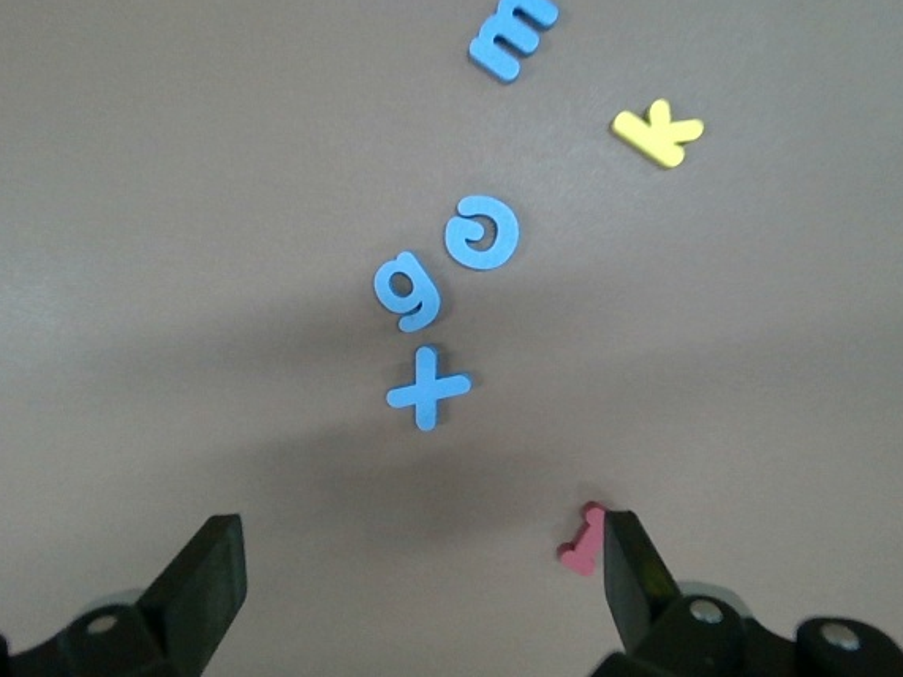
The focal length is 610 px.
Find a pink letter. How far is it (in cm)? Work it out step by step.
Pixel: (584, 540)
Edge pixels: (574, 569), (593, 501)
Apparent size = √((593 - 574)² + (569 - 501)²) = 71 px
True size ≈ 3.4 cm
Distance = focal length × true size / apparent size = 610 × 3.4 / 71 = 29.2 cm
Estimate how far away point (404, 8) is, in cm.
26.0
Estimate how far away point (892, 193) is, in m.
0.263
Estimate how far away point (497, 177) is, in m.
0.267
